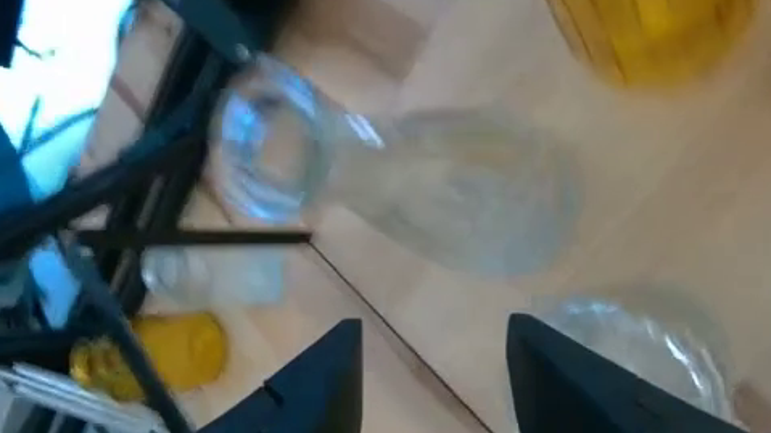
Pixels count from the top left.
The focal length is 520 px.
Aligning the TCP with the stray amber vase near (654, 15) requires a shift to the right.
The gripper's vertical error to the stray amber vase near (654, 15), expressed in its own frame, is 67 mm up.
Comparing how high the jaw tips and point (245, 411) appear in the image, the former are higher.
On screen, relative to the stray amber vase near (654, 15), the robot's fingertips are lower.
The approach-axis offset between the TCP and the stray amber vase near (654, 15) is 73 mm.
